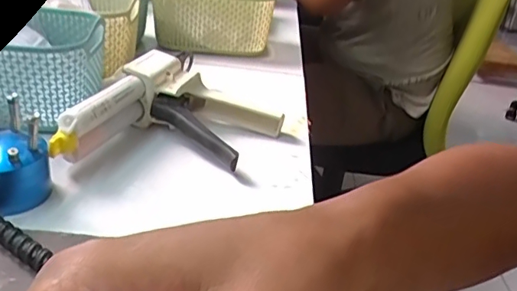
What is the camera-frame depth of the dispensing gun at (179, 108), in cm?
44.5
